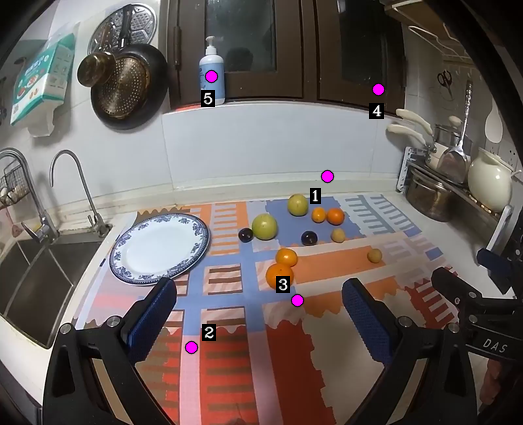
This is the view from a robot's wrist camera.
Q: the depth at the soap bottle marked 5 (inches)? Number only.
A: 14.4
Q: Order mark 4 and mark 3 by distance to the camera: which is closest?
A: mark 3
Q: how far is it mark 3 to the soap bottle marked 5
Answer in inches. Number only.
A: 19.3
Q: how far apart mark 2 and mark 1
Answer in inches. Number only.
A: 20.7
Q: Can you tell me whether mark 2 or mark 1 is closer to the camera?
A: mark 2
